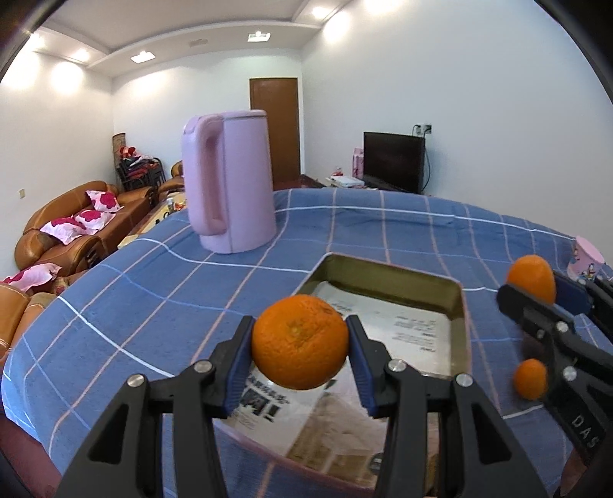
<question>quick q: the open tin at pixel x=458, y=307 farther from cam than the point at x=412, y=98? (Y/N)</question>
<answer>N</answer>
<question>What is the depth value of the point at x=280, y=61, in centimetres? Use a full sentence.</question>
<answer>Along the camera's viewing axis, the point at x=280, y=61 is 306 centimetres out.</answer>
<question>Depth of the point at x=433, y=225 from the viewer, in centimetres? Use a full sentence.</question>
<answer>The distance from the camera to the point at x=433, y=225 is 37 centimetres.</answer>
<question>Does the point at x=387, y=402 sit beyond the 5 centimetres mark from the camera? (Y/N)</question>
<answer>Y</answer>
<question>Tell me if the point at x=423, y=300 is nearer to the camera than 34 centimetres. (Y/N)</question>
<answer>Y</answer>
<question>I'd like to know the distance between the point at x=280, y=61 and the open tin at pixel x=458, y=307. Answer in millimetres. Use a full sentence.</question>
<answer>Measured point to point, the point at x=280, y=61 and the open tin at pixel x=458, y=307 are 4682 millimetres apart.</answer>
